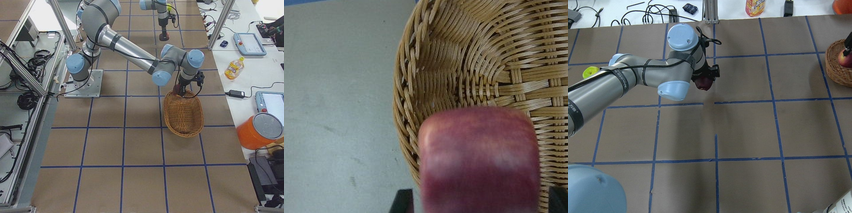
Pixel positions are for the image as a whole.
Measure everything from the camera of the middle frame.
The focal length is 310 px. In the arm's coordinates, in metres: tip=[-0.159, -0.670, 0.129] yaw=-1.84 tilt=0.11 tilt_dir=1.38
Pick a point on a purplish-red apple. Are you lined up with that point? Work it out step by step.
Purplish-red apple: pixel (479, 168)
Spot straight below the gripper: (481, 189)
Gap right in the picture ≈ 0.000 m
Gap up in the picture ≈ 0.012 m
Picture right, in the arm's axes = (cos(yaw), sin(yaw)) = (cos(-1.84), sin(-1.84)) = (-0.266, -0.964)
Picture up, in the arm's axes = (-sin(yaw), cos(yaw)) = (0.964, -0.266)
Move = gap right * picture right + gap up * picture up = 0.000 * (-0.266, -0.964) + 0.012 * (0.964, -0.266) = (0.012, -0.003) m
Target = tip + move = (-0.159, -0.670) + (0.012, -0.003) = (-0.147, -0.673) m
Distance to move = sqrt(0.012^2 + (-0.003)^2) = 0.012 m
Lined up (within 0.02 m)? 0.012 < 0.02, so yes
